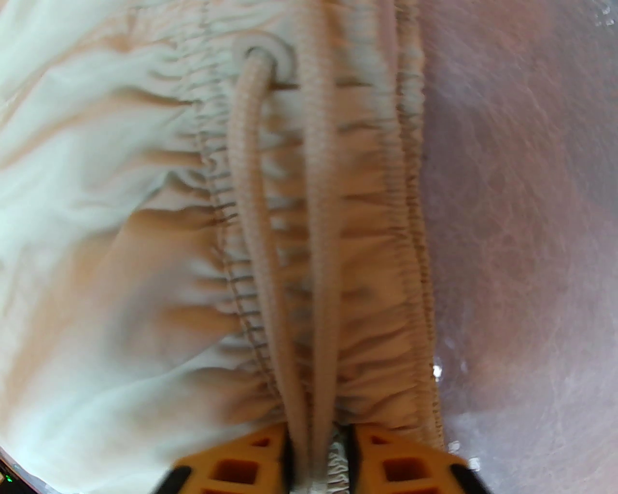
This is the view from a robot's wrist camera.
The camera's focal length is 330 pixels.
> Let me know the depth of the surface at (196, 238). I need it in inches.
2.9 inches
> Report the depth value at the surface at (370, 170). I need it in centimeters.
6.9 centimeters
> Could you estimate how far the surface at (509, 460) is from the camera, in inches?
3.8 inches
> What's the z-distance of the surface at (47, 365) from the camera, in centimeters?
8.6 centimeters
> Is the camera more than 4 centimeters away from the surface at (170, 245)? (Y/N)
Y
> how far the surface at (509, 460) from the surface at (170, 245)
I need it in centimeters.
15.2 centimeters
